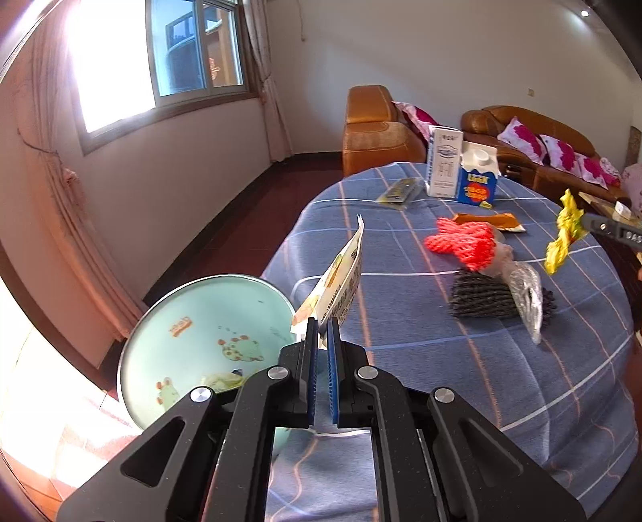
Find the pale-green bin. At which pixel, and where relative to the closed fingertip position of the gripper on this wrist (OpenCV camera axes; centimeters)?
(192, 321), offset (-18.3, 4.7, 18.3)

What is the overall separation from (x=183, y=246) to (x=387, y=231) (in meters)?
1.34

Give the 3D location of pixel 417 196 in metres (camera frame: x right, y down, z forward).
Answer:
(0.174, -0.123, 0.413)

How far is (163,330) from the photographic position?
275 millimetres

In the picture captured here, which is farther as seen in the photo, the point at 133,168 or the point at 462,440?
the point at 133,168

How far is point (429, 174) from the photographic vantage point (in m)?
0.40

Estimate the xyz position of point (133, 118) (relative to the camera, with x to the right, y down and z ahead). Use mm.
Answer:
(-909, -707, 780)

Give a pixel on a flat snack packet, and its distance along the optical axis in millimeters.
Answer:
(341,276), 138 millimeters

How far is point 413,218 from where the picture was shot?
35.4 cm

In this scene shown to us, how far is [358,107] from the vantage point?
124.9 centimetres

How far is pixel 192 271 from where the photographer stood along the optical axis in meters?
1.33

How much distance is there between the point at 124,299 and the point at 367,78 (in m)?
2.65

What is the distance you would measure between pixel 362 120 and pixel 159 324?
4.430ft

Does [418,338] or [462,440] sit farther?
[418,338]

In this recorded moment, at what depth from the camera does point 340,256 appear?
0.14 m

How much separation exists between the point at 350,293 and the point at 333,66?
267.3 cm

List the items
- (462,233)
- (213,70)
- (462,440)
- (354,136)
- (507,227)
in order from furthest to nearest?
1. (213,70)
2. (354,136)
3. (507,227)
4. (462,233)
5. (462,440)

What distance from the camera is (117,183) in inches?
31.08

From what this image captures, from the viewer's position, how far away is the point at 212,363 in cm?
34.9
